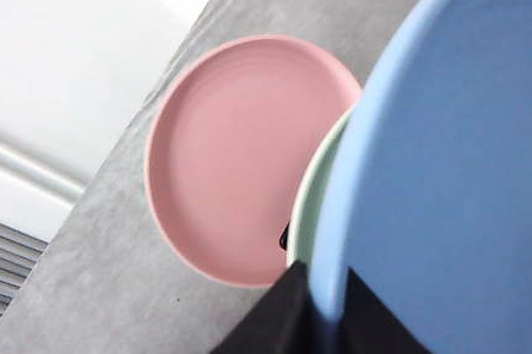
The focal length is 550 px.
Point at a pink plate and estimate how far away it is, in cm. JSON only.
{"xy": [242, 120], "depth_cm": 43.7}
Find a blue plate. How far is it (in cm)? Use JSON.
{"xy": [511, 196], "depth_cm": 15.1}
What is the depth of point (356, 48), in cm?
61.5
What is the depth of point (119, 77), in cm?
153.8
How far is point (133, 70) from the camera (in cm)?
156.1
